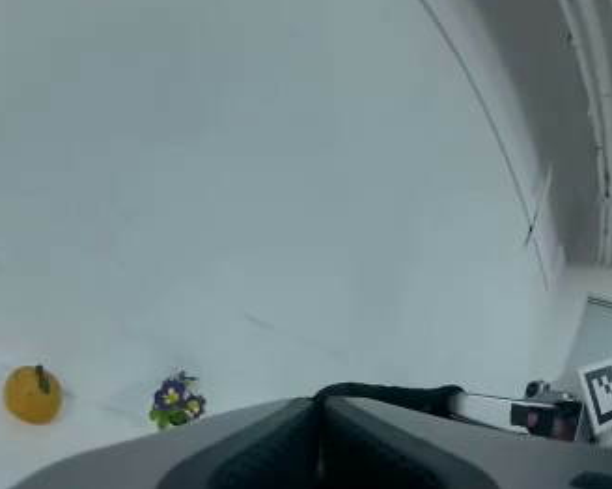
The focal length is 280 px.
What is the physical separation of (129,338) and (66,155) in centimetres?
35.4

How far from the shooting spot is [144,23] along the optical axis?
1.377 feet

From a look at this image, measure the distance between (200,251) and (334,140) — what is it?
0.402 meters

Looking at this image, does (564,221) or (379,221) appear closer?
(379,221)

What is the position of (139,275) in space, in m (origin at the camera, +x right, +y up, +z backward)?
(-0.312, -0.055, -0.483)

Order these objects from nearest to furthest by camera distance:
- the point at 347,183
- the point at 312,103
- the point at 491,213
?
the point at 312,103, the point at 347,183, the point at 491,213

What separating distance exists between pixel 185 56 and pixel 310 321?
0.648 meters

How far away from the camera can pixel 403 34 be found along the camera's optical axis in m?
0.739

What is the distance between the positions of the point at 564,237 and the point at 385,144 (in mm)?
2415

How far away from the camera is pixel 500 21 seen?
1075 mm

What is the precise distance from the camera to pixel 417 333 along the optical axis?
93.1cm

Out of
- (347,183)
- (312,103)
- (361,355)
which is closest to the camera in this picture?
(312,103)

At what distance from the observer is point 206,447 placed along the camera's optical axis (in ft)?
0.220

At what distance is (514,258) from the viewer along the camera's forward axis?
4.373ft

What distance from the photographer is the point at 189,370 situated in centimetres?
54.8

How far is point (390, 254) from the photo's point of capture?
807 mm

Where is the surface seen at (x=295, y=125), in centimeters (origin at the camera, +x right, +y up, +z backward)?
(-2.4, 26.6, -60.7)

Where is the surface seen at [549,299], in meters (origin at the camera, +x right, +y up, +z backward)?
(2.056, -0.445, -1.892)

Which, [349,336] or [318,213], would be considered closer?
[318,213]

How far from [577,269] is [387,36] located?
2797mm

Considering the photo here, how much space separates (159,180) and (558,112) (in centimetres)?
264.5

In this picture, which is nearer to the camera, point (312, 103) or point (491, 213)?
point (312, 103)

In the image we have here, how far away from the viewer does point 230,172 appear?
549 mm
